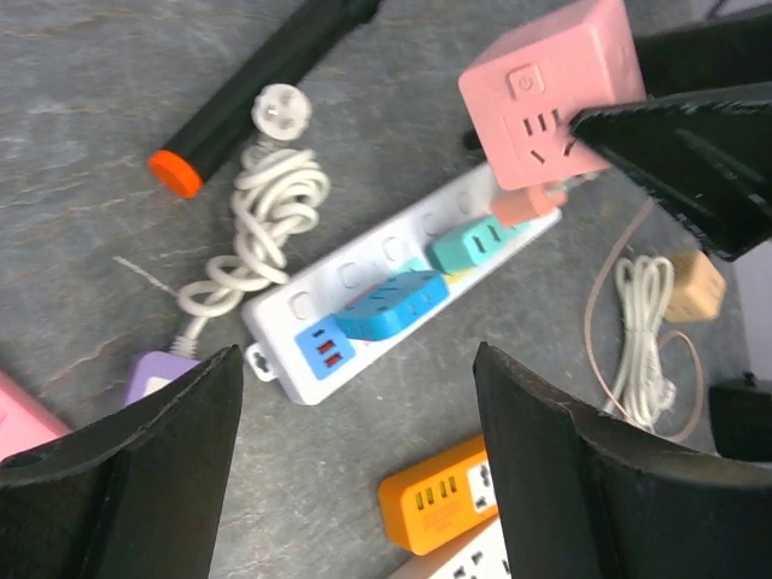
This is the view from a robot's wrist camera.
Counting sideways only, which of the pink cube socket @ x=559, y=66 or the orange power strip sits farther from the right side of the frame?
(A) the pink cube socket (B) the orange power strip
B

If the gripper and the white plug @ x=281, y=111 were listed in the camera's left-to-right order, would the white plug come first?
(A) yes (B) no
A

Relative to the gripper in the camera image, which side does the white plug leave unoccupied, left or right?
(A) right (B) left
A

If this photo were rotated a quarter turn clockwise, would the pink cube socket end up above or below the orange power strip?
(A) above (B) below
B

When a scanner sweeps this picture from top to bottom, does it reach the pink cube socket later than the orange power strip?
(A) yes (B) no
B

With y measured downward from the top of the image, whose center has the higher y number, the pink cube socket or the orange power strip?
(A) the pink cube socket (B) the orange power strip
B

